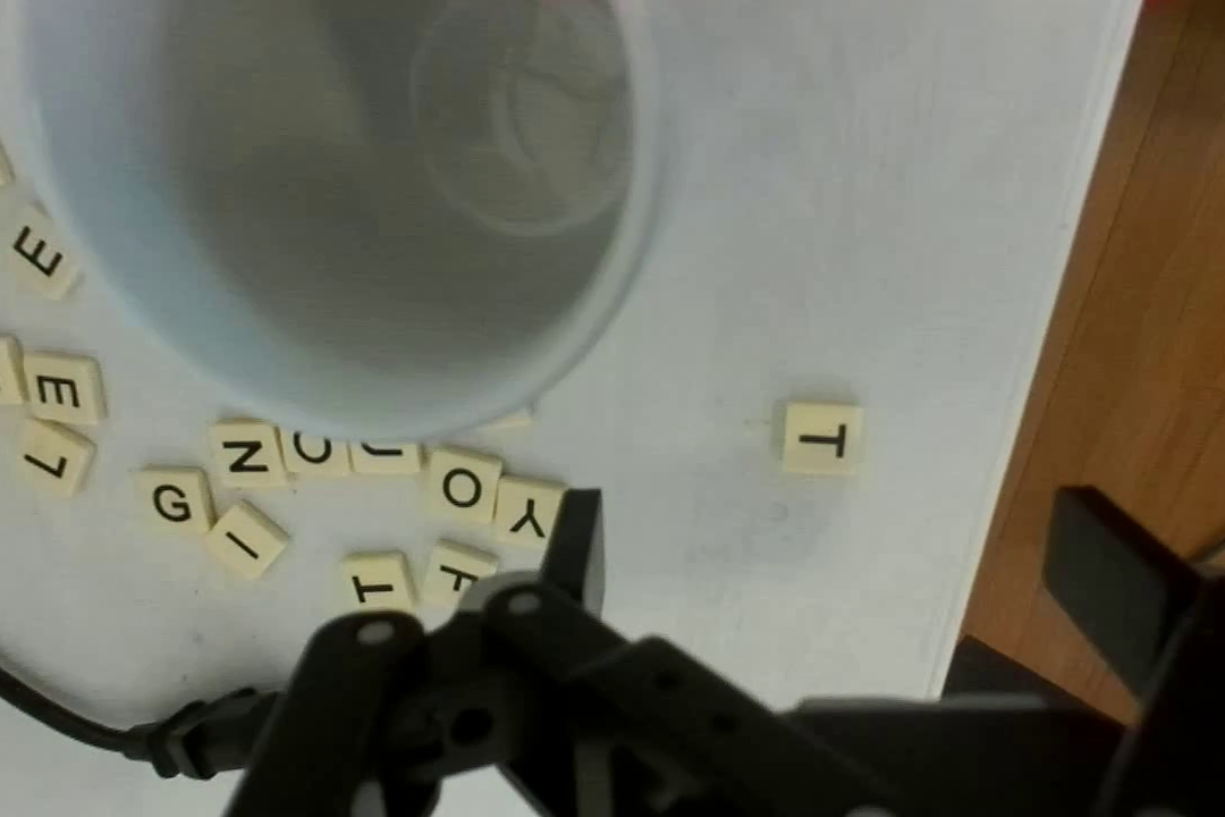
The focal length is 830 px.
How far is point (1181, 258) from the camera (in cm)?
76.5
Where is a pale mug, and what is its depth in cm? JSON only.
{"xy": [340, 227], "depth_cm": 15.9}
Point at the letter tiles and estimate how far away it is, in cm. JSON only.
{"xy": [248, 456], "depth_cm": 23.1}
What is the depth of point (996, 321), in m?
0.196
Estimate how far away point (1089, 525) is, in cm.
14.5
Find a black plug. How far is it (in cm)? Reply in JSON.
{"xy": [199, 735], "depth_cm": 24.2}
